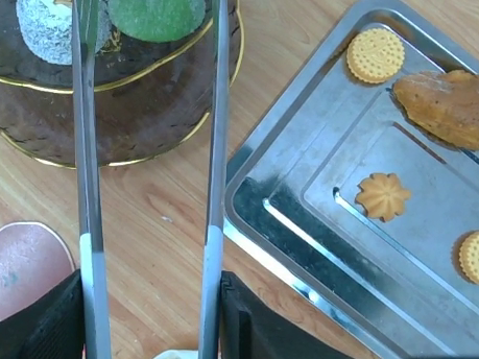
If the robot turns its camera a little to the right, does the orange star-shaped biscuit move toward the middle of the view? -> yes
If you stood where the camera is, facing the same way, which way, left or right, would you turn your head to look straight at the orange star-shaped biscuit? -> right
